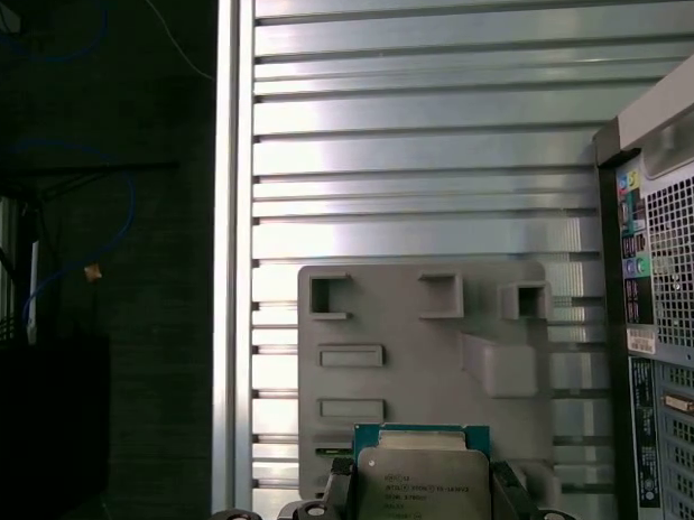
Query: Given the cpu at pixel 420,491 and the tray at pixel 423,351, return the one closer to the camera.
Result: The cpu is closer to the camera.
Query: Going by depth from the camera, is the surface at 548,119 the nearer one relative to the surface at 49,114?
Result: Yes.
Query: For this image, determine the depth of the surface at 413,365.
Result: Looks like 39.1 cm.
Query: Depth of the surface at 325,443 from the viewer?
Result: Around 38.6 cm.
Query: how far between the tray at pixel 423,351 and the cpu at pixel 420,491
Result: About 23.7 cm, straight-line.
